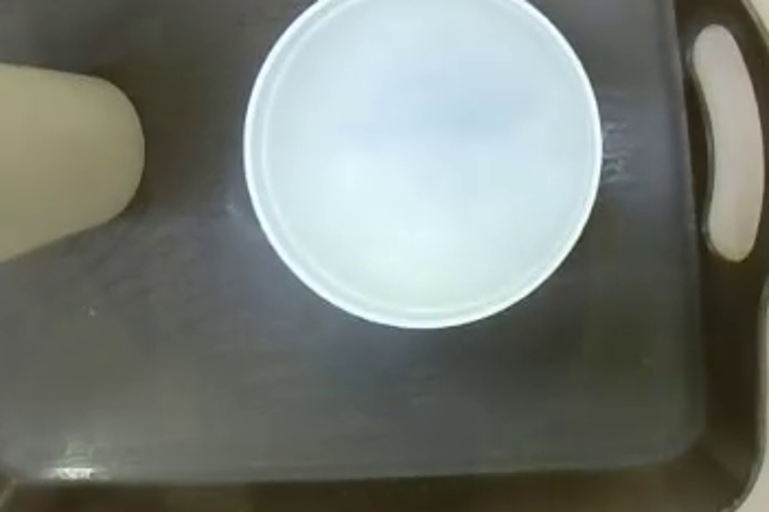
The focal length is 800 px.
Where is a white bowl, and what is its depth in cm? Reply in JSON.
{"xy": [426, 134], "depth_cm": 29.0}
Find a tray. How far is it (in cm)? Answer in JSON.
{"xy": [139, 381], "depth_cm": 34.5}
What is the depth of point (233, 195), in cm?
31.3
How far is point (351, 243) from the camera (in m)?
0.284
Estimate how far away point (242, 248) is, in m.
0.319
